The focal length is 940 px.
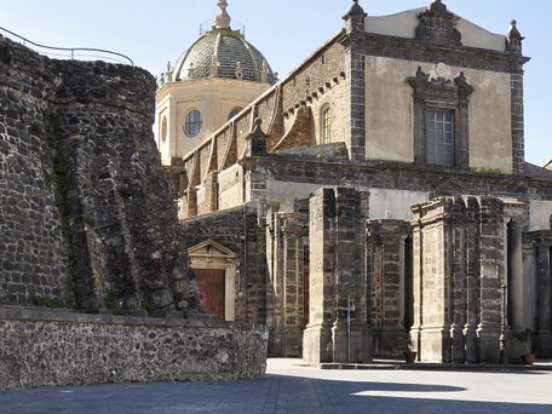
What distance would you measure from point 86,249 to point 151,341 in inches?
89.9

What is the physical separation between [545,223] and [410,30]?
9.52 metres

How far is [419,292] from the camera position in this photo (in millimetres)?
26307

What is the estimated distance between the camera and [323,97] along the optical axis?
3925 centimetres

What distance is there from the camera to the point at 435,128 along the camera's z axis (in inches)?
1494

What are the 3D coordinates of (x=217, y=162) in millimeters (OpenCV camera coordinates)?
(-2724, -2043, 44324)

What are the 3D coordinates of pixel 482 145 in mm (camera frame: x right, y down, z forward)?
(8451, -2496, 38360)

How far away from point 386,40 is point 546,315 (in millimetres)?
12358

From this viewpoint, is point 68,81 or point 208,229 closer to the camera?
point 68,81

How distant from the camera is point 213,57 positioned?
53.3 meters

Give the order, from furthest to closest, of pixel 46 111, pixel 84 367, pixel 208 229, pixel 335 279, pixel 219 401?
pixel 208 229, pixel 335 279, pixel 46 111, pixel 84 367, pixel 219 401

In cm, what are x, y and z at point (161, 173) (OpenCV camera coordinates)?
(-228, -66, 1900)

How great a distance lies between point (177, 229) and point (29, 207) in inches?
122

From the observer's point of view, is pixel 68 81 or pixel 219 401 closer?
pixel 219 401

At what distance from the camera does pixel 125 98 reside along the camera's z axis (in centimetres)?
1857

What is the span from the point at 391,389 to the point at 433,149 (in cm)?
2393

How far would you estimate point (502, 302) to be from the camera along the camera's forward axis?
25.0 m

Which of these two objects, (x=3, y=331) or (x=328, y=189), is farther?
(x=328, y=189)

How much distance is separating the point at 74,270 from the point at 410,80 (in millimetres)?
22645

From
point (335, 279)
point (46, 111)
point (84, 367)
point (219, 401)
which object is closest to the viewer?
point (219, 401)

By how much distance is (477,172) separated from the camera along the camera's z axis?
1482 inches

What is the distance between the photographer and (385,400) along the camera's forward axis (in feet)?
41.0

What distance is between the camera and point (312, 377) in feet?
61.6
